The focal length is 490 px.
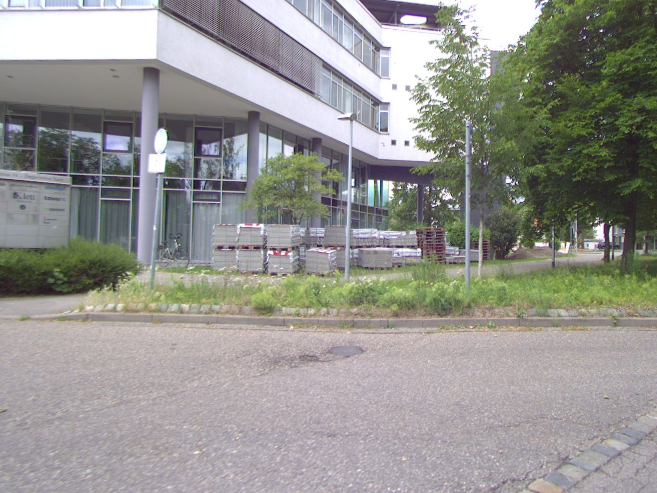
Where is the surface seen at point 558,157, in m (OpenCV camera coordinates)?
(5.56, -2.06, 11.48)

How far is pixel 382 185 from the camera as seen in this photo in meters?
35.1

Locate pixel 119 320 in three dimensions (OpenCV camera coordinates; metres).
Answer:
(-3.10, 1.06, 7.60)

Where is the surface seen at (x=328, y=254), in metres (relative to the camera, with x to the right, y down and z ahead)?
(0.02, 0.25, 16.15)

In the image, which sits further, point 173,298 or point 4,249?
point 4,249

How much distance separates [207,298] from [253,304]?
0.93 meters

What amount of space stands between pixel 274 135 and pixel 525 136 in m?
15.5

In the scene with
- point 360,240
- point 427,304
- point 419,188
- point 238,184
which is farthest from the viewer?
point 419,188

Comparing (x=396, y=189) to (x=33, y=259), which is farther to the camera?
(x=396, y=189)

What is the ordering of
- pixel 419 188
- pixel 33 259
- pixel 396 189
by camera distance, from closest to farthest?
1. pixel 33 259
2. pixel 419 188
3. pixel 396 189

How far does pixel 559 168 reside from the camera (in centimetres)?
1109

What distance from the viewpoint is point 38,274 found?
1055 cm

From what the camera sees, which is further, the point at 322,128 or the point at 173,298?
the point at 322,128

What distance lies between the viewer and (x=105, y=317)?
7666mm

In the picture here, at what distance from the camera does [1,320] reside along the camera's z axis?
769cm

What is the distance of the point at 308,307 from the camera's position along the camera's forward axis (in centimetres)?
748

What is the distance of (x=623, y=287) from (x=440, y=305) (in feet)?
13.0

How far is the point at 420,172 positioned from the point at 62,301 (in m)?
7.95

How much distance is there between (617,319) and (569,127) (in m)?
5.40

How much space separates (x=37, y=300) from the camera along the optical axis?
32.8 feet

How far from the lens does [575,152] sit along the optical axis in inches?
442

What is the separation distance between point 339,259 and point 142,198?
22.9ft

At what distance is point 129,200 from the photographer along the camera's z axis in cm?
2188
